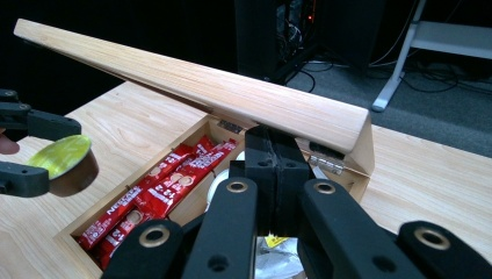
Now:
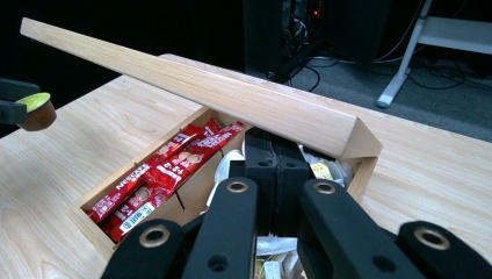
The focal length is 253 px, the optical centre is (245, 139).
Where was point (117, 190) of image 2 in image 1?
[108, 214]
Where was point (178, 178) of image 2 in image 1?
[169, 202]
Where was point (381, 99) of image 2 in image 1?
[376, 103]
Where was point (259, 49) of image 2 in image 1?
[254, 55]
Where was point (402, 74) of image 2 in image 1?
[396, 78]
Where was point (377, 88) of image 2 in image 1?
[372, 92]
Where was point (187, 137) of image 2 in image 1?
[179, 157]
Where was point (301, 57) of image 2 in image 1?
[296, 62]
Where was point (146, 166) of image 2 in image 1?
[138, 189]
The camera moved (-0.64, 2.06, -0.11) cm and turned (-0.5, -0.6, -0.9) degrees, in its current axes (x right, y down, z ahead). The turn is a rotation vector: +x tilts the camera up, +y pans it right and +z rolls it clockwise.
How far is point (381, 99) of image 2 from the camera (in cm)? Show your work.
Same point in image 1: (376, 103)
Lens distortion: small
With the camera's turn undone = (376, 103) rotated by (0.5, 0.6, 0.9) degrees = (380, 103)
Disparity in y = 103 - 99 = 4 px, too small to triangulate
Depth ≈ 144.2 cm
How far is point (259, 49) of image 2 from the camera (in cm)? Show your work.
Same point in image 1: (254, 55)
Lens distortion: small
With the camera's turn undone = (254, 55) rotated by (0.5, 0.6, 0.9) degrees = (258, 53)
Disparity in y = 53 - 49 = 4 px, too small to triangulate
Depth ≈ 150.6 cm
